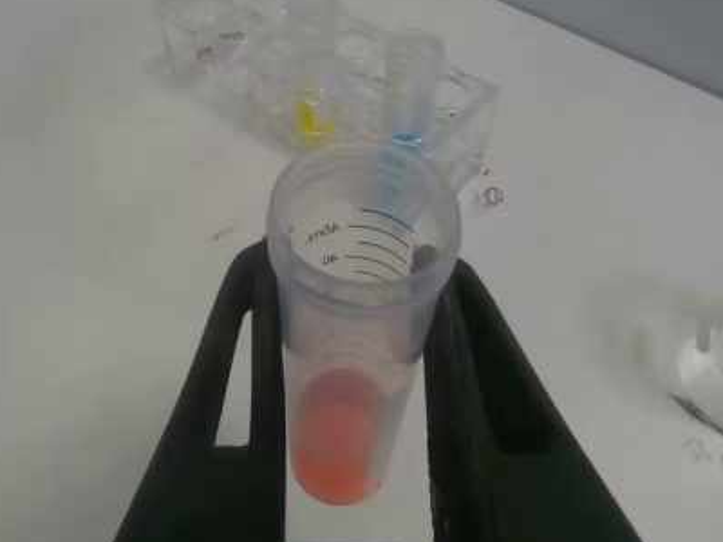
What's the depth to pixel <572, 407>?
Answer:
Approximately 337 millimeters.
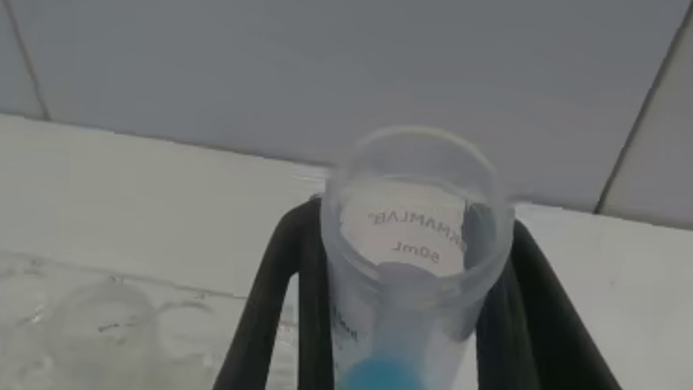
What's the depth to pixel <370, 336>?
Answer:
Approximately 110 millimeters.
